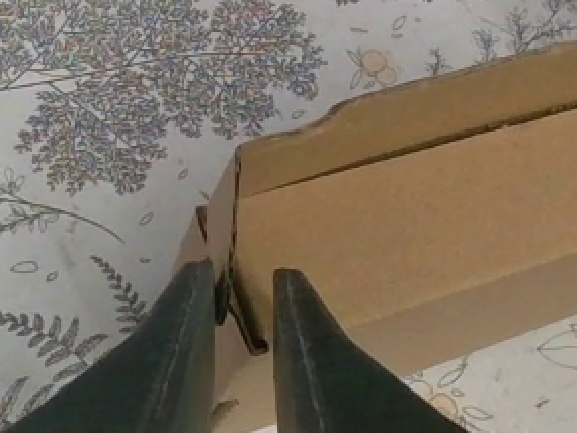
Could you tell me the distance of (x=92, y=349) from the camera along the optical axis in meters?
0.284

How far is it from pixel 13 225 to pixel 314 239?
157 millimetres

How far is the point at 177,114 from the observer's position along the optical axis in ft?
1.037

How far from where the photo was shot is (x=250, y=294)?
0.159m

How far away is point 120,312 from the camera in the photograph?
0.949ft

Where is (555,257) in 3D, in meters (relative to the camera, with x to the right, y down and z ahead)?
(0.054, 0.008, 0.178)

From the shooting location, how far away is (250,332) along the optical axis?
159 millimetres

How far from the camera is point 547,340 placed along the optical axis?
1.062 ft

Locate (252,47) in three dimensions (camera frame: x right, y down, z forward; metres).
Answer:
(-0.014, -0.065, 0.332)

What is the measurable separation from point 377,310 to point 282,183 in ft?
0.098

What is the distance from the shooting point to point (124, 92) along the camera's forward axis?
31.4 centimetres

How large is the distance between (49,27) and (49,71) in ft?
0.060

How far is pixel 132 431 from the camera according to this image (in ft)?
0.264

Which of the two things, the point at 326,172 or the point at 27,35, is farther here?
the point at 27,35

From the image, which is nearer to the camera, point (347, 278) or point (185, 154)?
point (347, 278)

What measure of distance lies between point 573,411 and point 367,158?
7.44 inches
